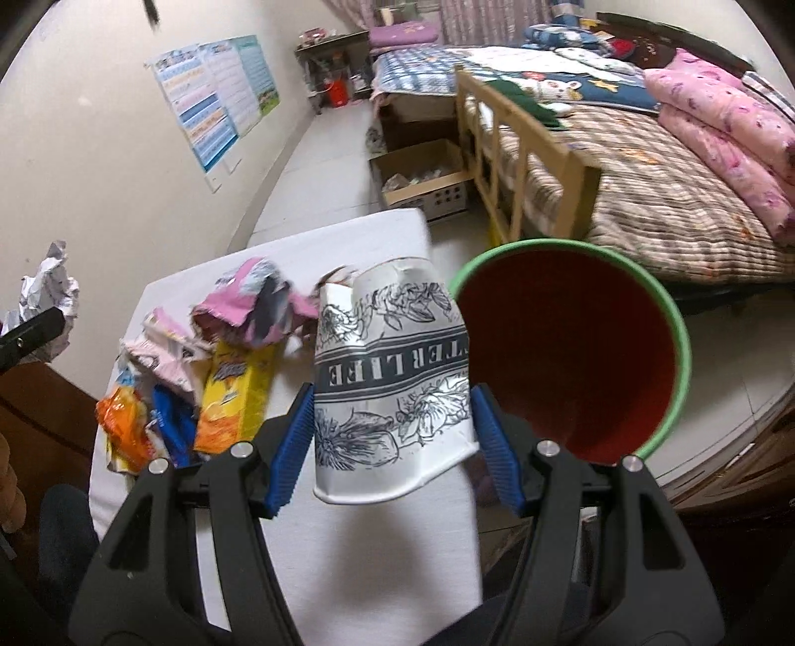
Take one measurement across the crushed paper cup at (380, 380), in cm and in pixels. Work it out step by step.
True size ≈ 5.5 cm
Edge pixels: (314, 386), (467, 374)
Size in the image = √((467 − 314)² + (386 − 374)²) = 153 px
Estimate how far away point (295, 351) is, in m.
0.302
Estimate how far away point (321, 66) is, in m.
2.133
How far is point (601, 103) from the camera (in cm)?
74.2
